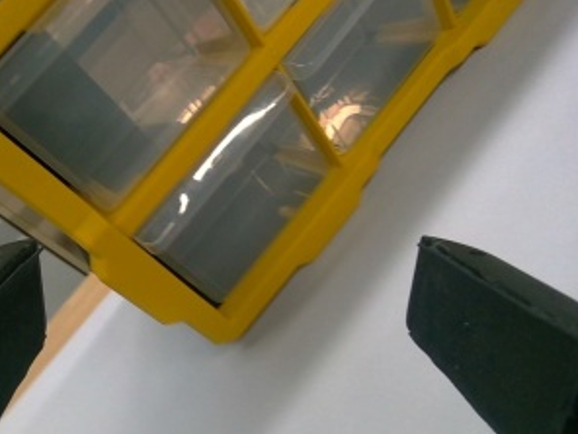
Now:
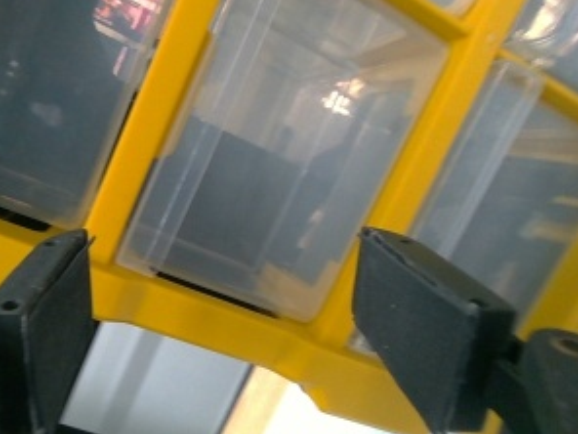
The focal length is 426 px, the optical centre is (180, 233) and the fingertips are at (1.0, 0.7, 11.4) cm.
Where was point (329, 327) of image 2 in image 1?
[121, 219]
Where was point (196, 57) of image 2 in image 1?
out of view
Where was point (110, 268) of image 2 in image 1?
out of view
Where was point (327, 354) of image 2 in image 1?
[117, 234]
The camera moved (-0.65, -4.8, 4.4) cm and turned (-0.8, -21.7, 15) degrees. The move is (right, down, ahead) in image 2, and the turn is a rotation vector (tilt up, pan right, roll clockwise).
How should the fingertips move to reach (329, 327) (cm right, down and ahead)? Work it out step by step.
Same point in image 1: (121, 219)
Lens distortion: small
Corrected for the turn = (121, 219) rotated by (0.8, 21.7, -15) degrees = (280, 207)
Parallax in y = 207 - 327 = -120 px
Pixels from centre = 207 - 233 = -26 px
Depth = (focal length * move down - pixels from centre * move ahead) / parallax = (426 * (-4.8) - (-26) * 4.4) / (-120) = (-2044.8 - (-114.4)) / (-120) = -1930.4 / (-120) = 16.1 cm
Right of the camera = (x - centre x) * depth / focal length = (329 - 180) * 16.1 / 426 = 5.6 cm
Down from the camera = (y - centre y) * depth / focal length = (327 - 233) * 16.1 / 426 = 3.6 cm
From the fingertips = (right, down, depth) - fingertips = (5.6, 3.6, 16.1) - (1.0, 0.7, 11.4) = (4.6, 2.9, 4.7) cm
If I closed now, would that point be between the fingertips? no
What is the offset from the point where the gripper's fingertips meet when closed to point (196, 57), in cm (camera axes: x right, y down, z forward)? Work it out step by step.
Same point in image 1: out of view, so can't triangulate
Estimated depth: about 12.9 cm
Right of the camera = (x - centre x) * depth / focal length = (196 - 180) * 12.9 / 426 = 0.5 cm
Down from the camera = (y - centre y) * depth / focal length = (57 - 233) * 12.9 / 426 = -5.3 cm
From the fingertips = (right, down, depth) - fingertips = (0.5, -5.3, 12.9) - (1.0, 0.7, 11.4) = (-0.5, -6.0, 1.5) cm
If I closed now, would that point be between the fingertips? no
